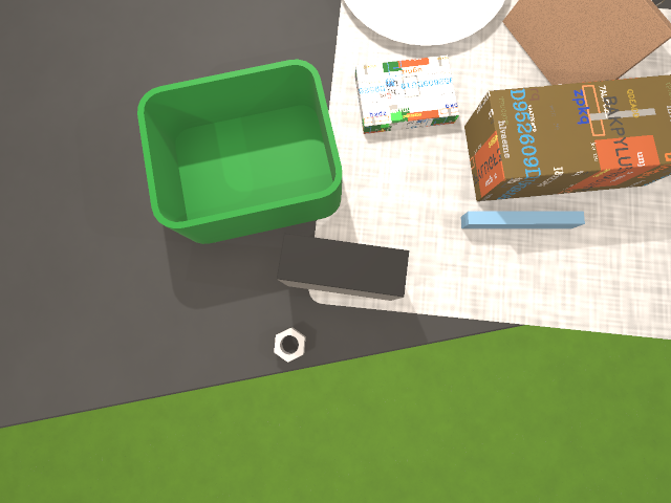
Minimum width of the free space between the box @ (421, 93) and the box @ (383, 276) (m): 0.16
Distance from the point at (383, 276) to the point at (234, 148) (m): 0.25
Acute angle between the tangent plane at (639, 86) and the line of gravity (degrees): 90
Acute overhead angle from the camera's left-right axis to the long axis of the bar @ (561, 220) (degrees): 0
